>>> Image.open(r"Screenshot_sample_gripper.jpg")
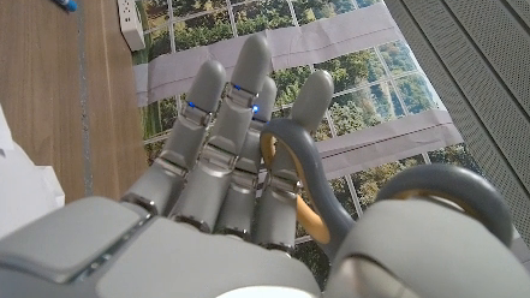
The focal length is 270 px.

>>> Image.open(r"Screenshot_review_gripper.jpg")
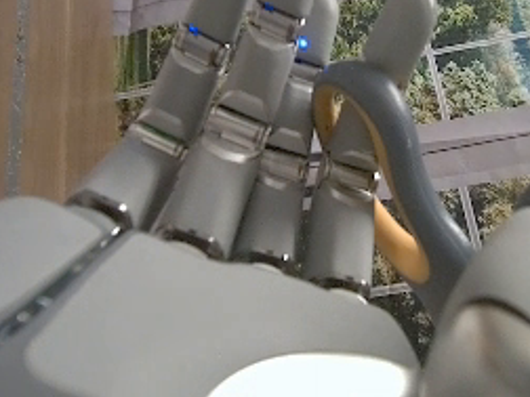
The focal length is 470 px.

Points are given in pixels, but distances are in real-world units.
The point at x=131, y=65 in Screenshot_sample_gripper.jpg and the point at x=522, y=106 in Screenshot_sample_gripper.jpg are one hundred sixty-one centimetres apart.
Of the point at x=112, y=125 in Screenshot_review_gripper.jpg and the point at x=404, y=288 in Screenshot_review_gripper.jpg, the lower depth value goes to the point at x=404, y=288 in Screenshot_review_gripper.jpg.
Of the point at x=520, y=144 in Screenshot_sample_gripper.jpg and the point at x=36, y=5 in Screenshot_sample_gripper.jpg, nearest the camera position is the point at x=36, y=5 in Screenshot_sample_gripper.jpg.
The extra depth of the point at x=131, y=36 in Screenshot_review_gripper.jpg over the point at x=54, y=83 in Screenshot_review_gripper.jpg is twenty-six centimetres.
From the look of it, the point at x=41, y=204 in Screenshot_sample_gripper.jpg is twenty-seven centimetres from the camera.
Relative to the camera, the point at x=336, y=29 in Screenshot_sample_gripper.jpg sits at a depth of eighty-five centimetres.
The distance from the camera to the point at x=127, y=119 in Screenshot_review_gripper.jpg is seventy-five centimetres.
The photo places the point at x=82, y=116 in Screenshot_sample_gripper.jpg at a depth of forty-five centimetres.
